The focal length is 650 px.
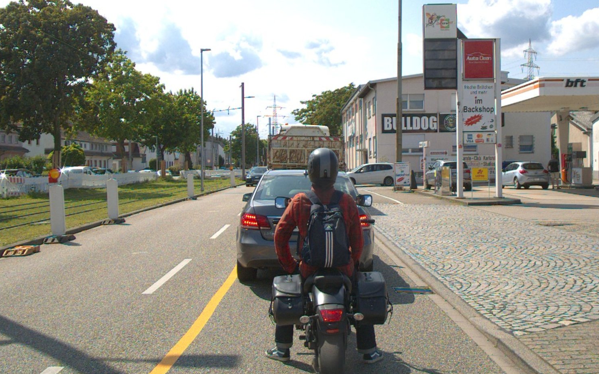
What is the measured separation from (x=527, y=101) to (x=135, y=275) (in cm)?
2638

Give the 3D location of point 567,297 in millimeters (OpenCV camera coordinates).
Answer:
(3047, 1196, 7344)

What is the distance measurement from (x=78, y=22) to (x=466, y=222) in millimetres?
30951

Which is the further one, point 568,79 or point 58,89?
point 58,89

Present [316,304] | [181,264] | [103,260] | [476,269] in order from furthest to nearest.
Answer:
[103,260] → [181,264] → [476,269] → [316,304]

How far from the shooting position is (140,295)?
7904 mm

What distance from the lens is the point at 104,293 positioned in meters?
7.99

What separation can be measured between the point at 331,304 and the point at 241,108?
66.2 metres

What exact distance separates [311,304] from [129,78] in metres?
56.6

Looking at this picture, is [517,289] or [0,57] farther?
[0,57]

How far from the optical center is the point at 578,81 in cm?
2804

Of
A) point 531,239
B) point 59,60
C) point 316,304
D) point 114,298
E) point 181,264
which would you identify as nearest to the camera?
point 316,304

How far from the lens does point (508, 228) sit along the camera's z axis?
579 inches

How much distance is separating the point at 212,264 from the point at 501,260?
4.51 metres

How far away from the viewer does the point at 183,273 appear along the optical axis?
31.3 feet

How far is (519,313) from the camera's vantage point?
22.0 ft

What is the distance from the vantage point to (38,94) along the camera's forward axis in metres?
38.9

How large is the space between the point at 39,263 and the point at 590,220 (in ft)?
41.3

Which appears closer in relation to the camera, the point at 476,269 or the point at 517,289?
the point at 517,289

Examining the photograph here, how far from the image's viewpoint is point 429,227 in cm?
1533

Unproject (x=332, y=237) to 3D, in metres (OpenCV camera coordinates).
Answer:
(0.23, 0.34, 4.53)

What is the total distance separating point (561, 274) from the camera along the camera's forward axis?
28.3 ft

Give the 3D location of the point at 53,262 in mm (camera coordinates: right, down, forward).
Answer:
(-4181, 1228, 11242)
